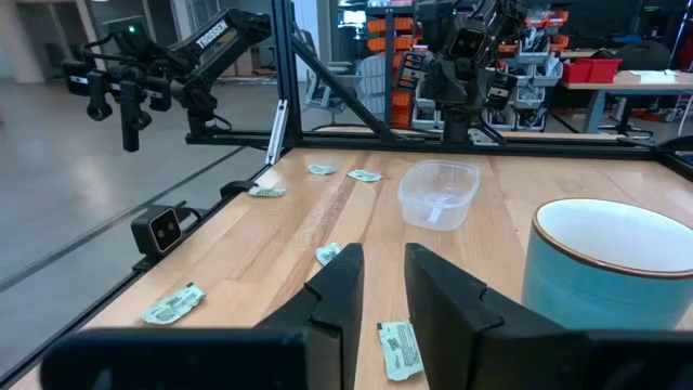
Q: Estimate how far from the lens pixel (235, 238) is. Reply in plain English.
A: That's 44.7 cm.
Q: distance from camera to pixel (530, 306)? Reply in plain English.
A: Pixel (530, 306) sits about 24.8 cm away.
Q: Need the farther of pixel (537, 106) and pixel (337, 267) from the camera. Reply in plain English.
A: Pixel (537, 106).
Q: distance from pixel (337, 267) to pixel (654, 65)? Reply in plain English.
A: They're about 377.2 cm apart.
